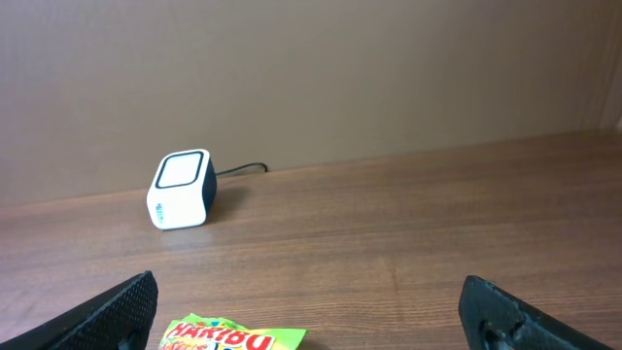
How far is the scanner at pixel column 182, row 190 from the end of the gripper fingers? 43.4 centimeters.
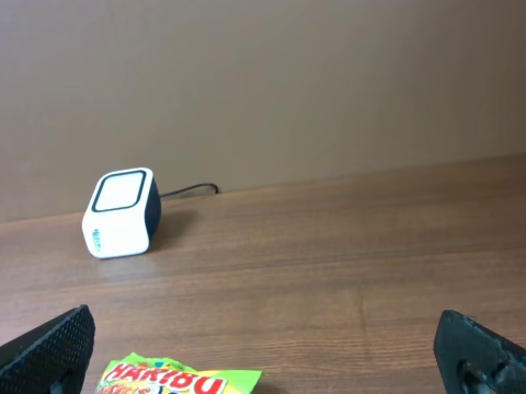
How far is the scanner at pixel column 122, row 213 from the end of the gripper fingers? 43.4 centimeters.
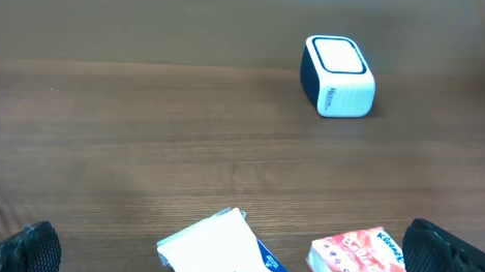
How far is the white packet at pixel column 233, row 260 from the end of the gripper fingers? 17.4 centimeters.
